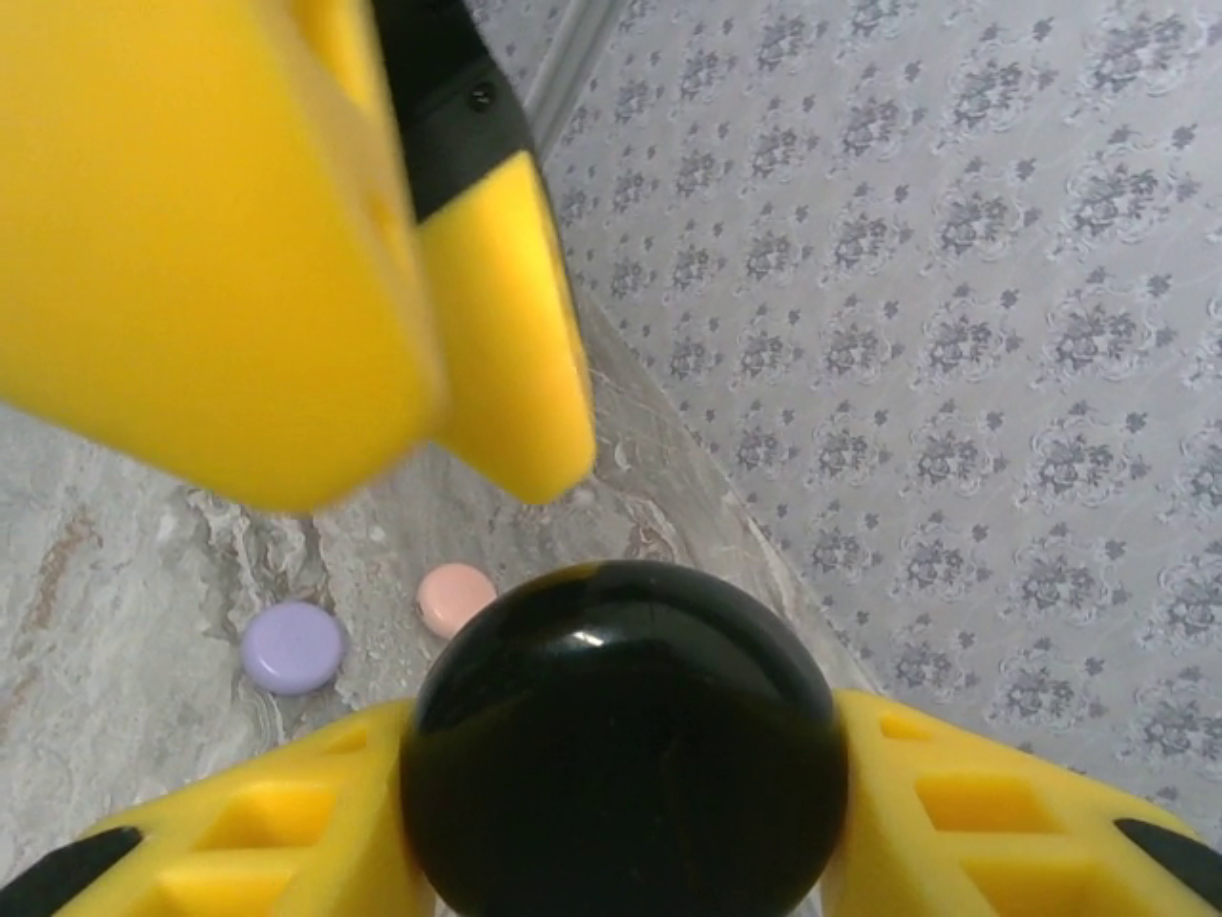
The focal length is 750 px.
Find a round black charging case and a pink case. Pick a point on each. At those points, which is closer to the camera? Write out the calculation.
Round black charging case: pixel (621, 688), depth ≈ 7.2 cm
Pink case: pixel (457, 598), depth ≈ 44.8 cm
Comparison: 7.2 < 44.8
Closer: round black charging case
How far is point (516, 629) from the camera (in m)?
0.075
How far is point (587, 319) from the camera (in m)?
0.760
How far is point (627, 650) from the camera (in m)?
0.072
